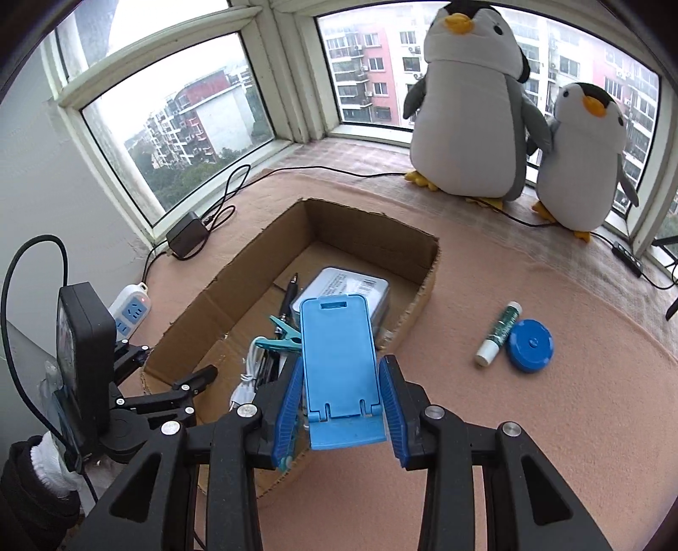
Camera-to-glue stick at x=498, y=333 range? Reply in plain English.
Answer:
The distance between the lens and the glue stick at x=498, y=333 is 199 millimeters.
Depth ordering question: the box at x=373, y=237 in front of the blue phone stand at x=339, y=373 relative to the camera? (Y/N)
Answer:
N
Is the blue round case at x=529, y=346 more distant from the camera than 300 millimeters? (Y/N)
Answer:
N
